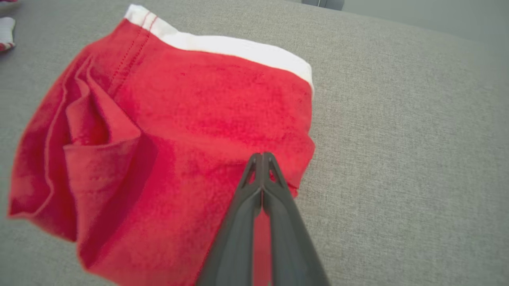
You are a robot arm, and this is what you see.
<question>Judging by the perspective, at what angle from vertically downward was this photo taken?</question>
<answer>roughly 23 degrees</answer>
